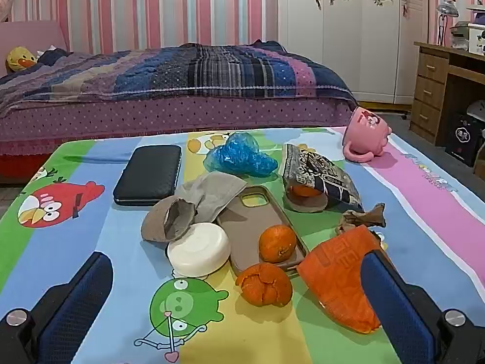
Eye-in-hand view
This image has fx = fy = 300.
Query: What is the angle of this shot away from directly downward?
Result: 60°.
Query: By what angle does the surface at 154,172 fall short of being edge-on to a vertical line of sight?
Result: 89°.
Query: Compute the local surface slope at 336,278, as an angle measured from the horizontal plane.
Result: 59°.
